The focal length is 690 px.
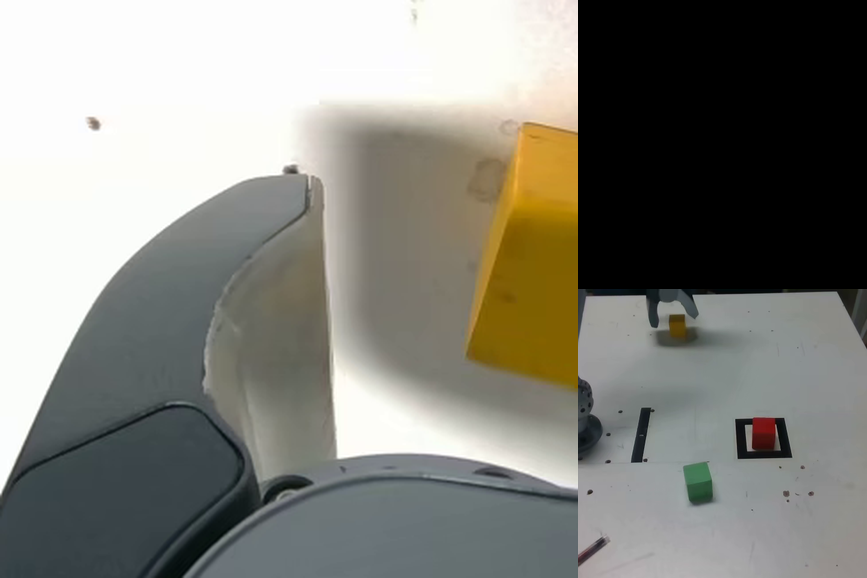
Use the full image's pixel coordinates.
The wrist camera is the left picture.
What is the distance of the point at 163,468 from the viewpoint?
0.229 ft

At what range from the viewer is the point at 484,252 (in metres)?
0.178

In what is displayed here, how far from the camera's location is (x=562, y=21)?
0.467 feet

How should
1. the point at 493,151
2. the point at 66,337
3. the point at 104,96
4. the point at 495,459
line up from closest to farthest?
the point at 493,151 → the point at 104,96 → the point at 495,459 → the point at 66,337

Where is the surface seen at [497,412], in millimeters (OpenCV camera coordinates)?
(62, 37, 206)

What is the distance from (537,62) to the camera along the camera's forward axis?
0.149 metres

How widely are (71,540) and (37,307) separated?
195 mm

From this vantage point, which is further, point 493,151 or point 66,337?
point 66,337

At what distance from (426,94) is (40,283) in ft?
0.487

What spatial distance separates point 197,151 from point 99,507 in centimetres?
13.6

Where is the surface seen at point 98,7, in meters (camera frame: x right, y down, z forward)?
(-0.049, -0.073, 0.176)

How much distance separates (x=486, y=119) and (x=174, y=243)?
9.3cm

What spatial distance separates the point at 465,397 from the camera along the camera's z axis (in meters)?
0.208

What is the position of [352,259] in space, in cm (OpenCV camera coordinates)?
(1.8, -0.8, 19.4)

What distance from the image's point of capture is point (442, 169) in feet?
0.558

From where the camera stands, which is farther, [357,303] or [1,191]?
[1,191]

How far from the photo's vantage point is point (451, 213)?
0.176 metres

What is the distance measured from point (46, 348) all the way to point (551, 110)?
0.627 feet

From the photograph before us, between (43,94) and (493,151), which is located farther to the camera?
(43,94)

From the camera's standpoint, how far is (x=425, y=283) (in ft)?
0.625

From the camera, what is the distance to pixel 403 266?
0.190 meters

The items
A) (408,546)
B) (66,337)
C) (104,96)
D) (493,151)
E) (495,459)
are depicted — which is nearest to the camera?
(408,546)
